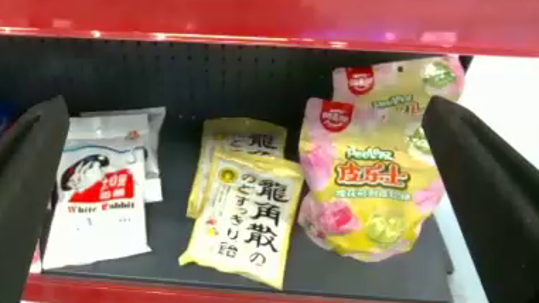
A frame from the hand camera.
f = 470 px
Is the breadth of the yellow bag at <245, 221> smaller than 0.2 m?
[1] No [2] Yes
[2] Yes
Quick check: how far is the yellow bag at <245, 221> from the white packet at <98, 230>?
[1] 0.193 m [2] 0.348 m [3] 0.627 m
[1] 0.193 m
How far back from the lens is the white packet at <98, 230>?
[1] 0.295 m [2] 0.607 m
[2] 0.607 m
